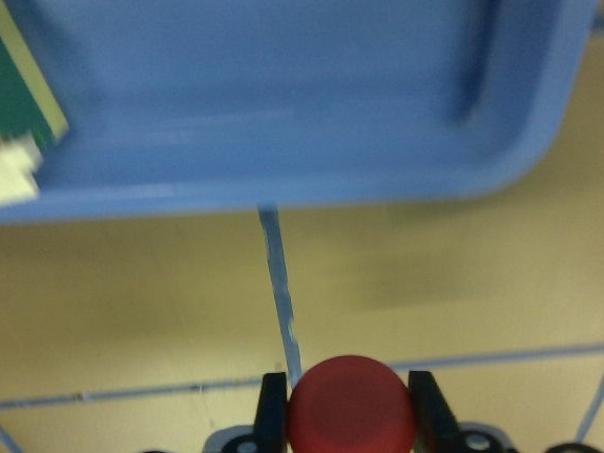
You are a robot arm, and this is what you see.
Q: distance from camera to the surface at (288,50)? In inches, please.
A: 8.2in
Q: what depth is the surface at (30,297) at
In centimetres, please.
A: 29.5cm
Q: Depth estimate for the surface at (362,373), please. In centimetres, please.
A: 14.2cm
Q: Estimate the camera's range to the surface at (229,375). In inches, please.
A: 13.7in
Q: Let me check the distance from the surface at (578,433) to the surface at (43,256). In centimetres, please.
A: 44.3cm
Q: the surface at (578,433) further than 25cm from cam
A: yes
